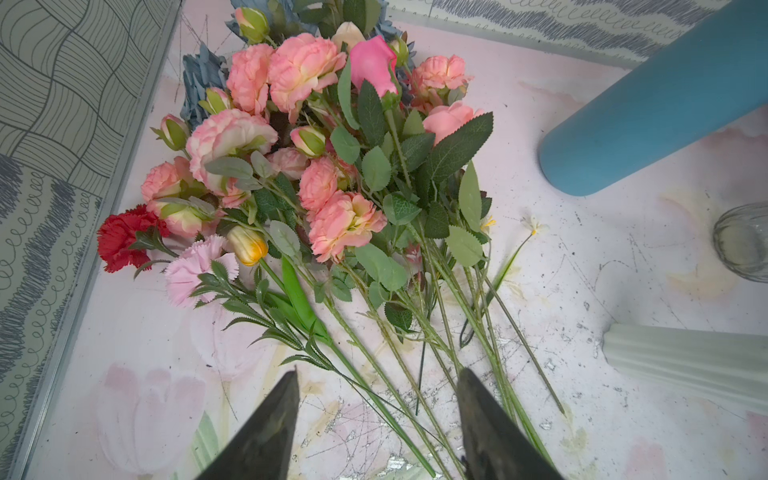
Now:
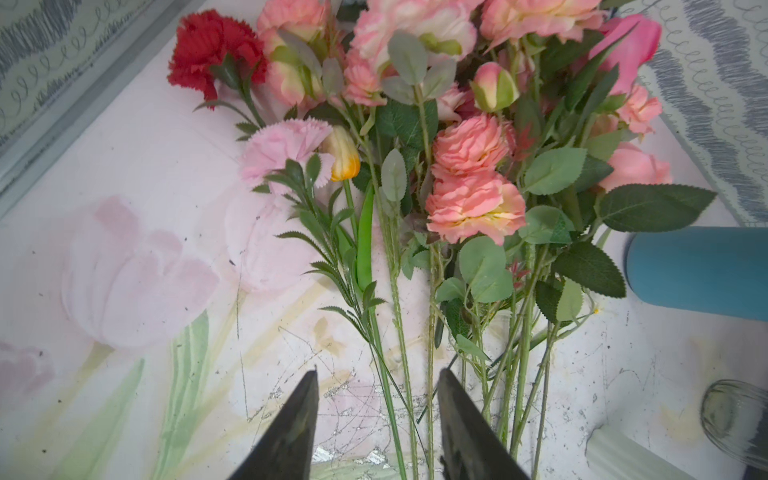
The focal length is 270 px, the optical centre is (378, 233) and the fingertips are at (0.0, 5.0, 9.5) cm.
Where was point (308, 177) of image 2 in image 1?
[220, 277]
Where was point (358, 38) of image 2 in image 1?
[195, 177]
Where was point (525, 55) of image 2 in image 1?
[314, 109]
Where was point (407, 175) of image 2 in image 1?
[294, 230]
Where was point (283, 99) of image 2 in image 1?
[189, 234]
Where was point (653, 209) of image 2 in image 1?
[457, 151]
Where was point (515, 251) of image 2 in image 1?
[405, 234]
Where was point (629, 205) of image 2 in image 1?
[441, 157]
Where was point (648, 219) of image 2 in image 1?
[455, 161]
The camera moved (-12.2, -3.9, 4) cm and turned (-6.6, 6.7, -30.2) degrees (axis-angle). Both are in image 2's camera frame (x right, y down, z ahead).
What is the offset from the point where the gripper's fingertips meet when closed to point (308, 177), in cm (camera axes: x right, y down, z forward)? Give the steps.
Match in image 1: (220, 277)
Lens distortion: small
With the camera's turn undone = (220, 277) rotated by (6.6, -6.7, 30.2) degrees = (182, 148)
Parallax in x = 182 - 308 = -126 px
Pixels from centre = 182 - 378 = -196 px
Depth = (focal length × move right - pixels from centre × move ahead) / parallax = (270 × (-12.2) - (-196) × 4) / (-126) = (-3294 - (-784)) / (-126) = -2510 / (-126) = 19.9 cm
Right of the camera ≈ -5.1 cm
Down from the camera ≈ -3.9 cm
Offset = (right, down, depth) - fingertips = (-5.1, -3.9, 19.9) - (0.0, 5.0, 9.5) = (-5.1, -8.9, 10.4) cm
Between the fingers? no
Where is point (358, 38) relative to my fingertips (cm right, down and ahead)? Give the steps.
Match in image 1: (195, 177)
Lens distortion: small
With the camera's turn undone = (195, 177) rotated by (6.6, -6.7, 30.2) degrees = (206, 32)
Parallax in x = 206 - 358 = -152 px
Pixels from centre = 206 - 378 = -172 px
Depth = (focal length × move right - pixels from centre × move ahead) / parallax = (270 × (-12.2) - (-172) × 4) / (-152) = (-3294 - (-688)) / (-152) = -2606 / (-152) = 17.1 cm
Right of the camera ≈ -1.3 cm
Down from the camera ≈ -11.6 cm
Offset = (right, down, depth) - fingertips = (-1.3, -11.6, 17.1) - (0.0, 5.0, 9.5) = (-1.3, -16.6, 7.6) cm
Between the fingers? no
